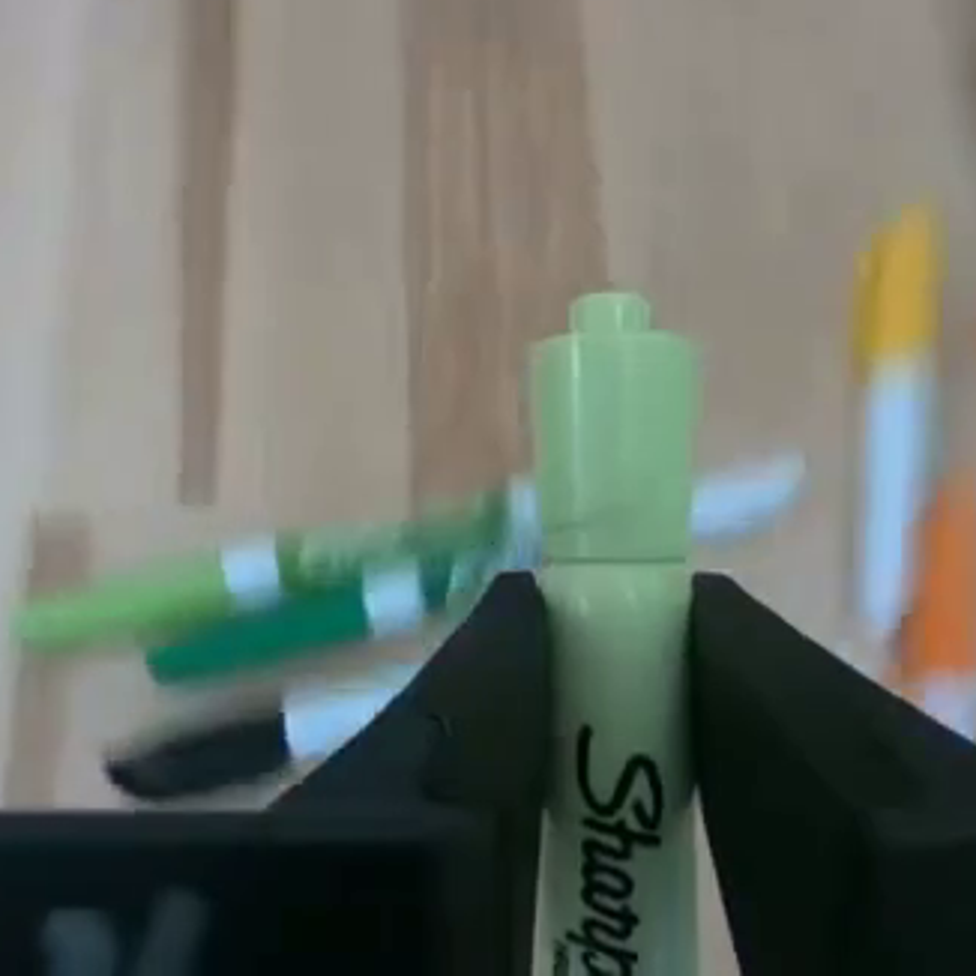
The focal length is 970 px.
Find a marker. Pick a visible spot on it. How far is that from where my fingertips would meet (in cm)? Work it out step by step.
Where the fingertips would meet: at (615, 607), depth ≈ 10.9 cm
Marker: at (899, 258), depth ≈ 20.0 cm
Forward = object depth − fingertip depth = 20.0 − 10.9 = 9.1 cm
Right of the fingertips ≈ 6.8 cm
Down from the fingertips ≈ -5.6 cm
Straight-line distance = √(forward² + right² + down²) = √(9.1² + 6.8² + (-5.6)²) = 12.7 cm
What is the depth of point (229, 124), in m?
0.240
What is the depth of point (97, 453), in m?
0.218
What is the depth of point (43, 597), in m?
0.209
